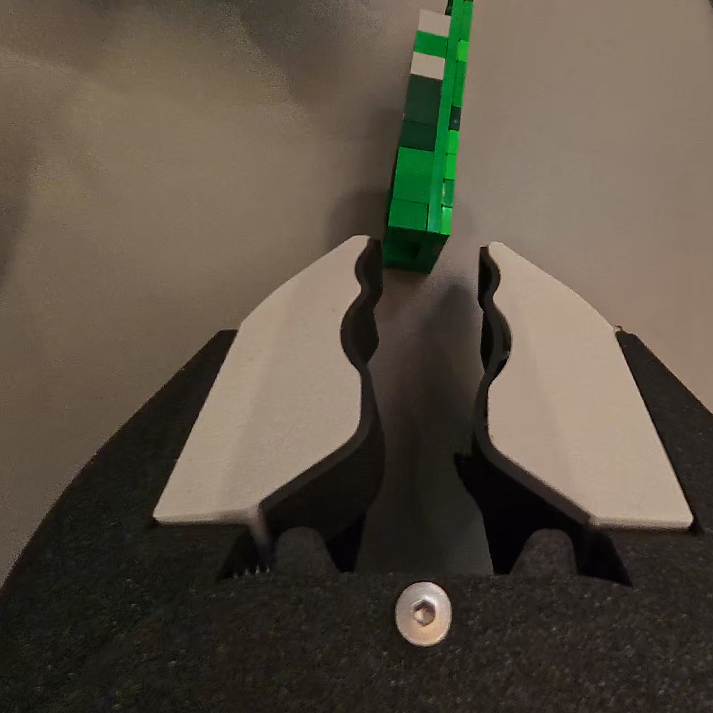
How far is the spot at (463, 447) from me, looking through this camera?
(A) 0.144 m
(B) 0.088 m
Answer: A
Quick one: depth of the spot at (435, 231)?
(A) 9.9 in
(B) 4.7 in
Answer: B
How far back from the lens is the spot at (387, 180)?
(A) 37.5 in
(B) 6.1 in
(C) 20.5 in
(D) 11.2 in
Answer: B
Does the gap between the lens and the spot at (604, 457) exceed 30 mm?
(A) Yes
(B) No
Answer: A
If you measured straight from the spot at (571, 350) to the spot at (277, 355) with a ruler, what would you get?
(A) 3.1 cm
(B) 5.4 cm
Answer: B
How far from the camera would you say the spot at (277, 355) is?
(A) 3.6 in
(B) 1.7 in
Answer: A
